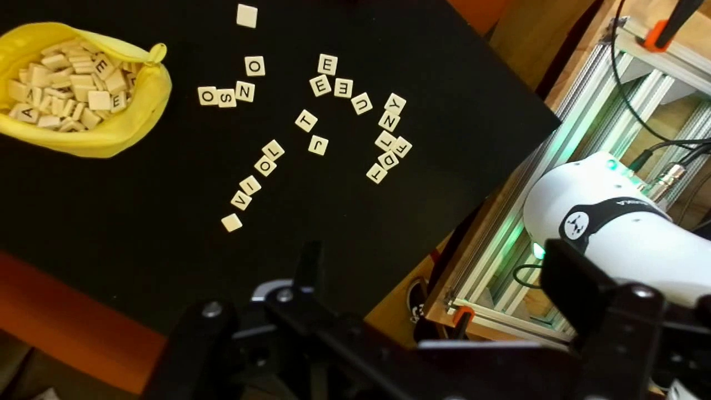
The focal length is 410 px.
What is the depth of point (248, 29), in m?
0.412
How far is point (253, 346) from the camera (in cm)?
11.2
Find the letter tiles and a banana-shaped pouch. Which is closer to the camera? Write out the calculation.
Letter tiles: pixel (305, 120), depth ≈ 44.7 cm
Banana-shaped pouch: pixel (150, 103), depth ≈ 40.7 cm
Comparison: 40.7 < 44.7
Closer to the camera: banana-shaped pouch
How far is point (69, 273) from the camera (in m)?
0.505
